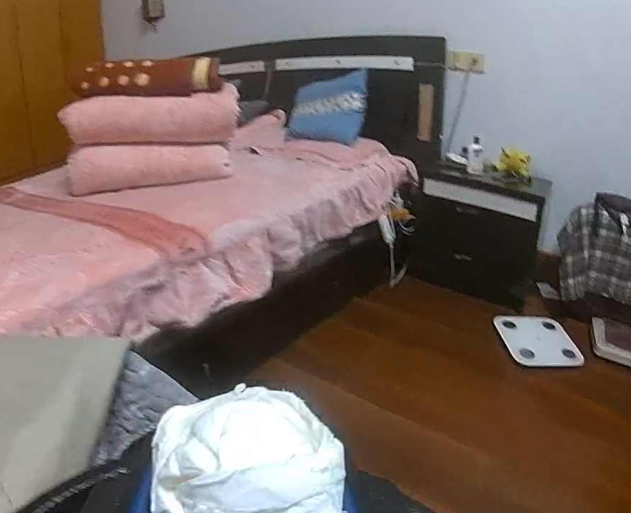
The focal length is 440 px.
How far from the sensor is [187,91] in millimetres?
1348

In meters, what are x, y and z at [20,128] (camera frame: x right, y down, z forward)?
(-2.207, -1.102, 2.754)

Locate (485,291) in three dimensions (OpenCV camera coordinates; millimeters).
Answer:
(672, 117, 1642)

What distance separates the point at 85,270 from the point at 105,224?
0.919 ft

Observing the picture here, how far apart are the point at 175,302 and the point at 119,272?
157 millimetres

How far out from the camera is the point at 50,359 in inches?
17.22

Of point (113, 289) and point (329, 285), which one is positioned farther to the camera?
point (329, 285)

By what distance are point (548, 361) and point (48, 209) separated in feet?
5.629

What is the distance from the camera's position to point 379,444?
0.974 metres

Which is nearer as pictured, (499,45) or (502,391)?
(502,391)

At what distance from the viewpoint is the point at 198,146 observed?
4.704ft

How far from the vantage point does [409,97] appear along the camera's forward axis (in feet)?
6.223

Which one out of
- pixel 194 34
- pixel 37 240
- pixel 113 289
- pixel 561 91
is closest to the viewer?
pixel 113 289

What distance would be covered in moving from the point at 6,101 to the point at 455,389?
135.57 inches

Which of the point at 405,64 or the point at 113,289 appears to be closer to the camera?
the point at 113,289

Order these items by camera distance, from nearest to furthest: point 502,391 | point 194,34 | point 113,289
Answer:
point 113,289 < point 502,391 < point 194,34

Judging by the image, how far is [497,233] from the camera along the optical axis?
1545 mm

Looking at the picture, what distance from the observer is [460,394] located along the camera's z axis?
1.148 metres

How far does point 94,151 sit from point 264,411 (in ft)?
4.939

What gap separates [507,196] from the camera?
4.883 ft

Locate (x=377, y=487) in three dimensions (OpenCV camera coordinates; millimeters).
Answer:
(16, 51, 89)

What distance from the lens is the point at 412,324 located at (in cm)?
149.0

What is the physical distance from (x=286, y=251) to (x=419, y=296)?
2.219ft
